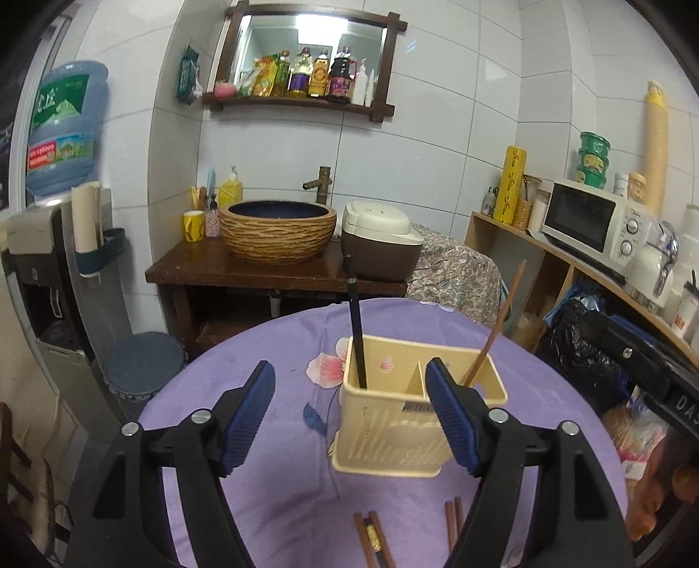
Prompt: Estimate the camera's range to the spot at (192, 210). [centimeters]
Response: 91.7cm.

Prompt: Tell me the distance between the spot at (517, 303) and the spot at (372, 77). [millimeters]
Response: 1191mm.

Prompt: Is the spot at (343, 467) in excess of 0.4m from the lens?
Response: No.

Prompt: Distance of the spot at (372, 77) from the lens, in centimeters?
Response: 82.7cm.

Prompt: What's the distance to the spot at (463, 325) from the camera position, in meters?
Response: 0.555m.

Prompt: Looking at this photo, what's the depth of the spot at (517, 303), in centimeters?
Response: 109.3cm.

